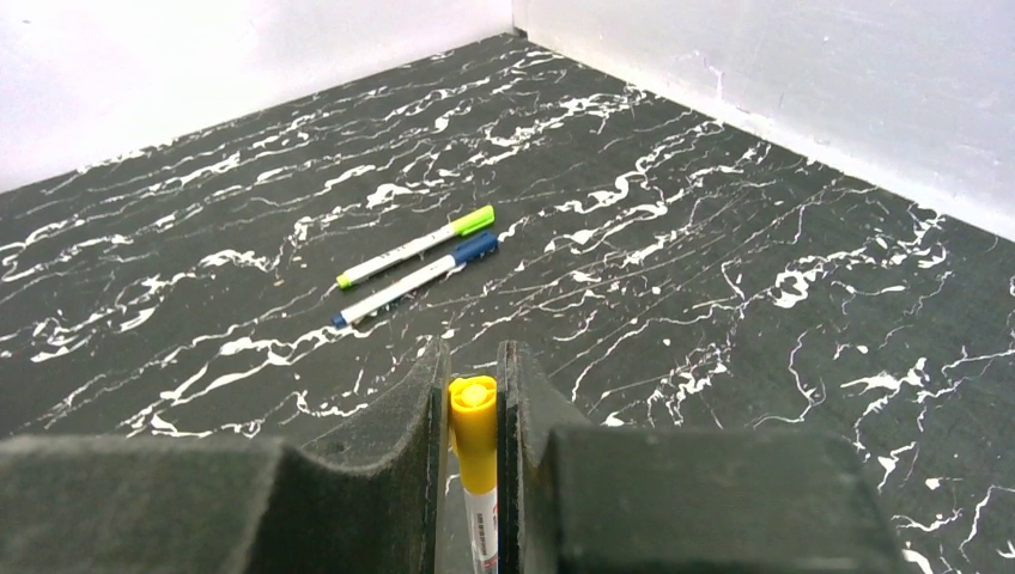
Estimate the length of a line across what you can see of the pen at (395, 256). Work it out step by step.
Physical size ≈ 13.8 cm
Opposite edges: (339, 282), (494, 212)
Size in the image = √((494 − 339)² + (282 − 212)²) = 170 px
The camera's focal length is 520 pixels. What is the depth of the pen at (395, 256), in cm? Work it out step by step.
Distance from the camera = focal length × physical size / size in the image = 520 × 13.8 / 170 = 42.2 cm
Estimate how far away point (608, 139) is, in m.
0.536
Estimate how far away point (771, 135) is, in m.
0.535
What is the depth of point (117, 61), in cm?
53.3
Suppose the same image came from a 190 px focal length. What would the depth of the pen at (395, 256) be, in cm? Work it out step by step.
Distance from the camera = focal length × physical size / size in the image = 190 × 13.8 / 170 = 15.4 cm
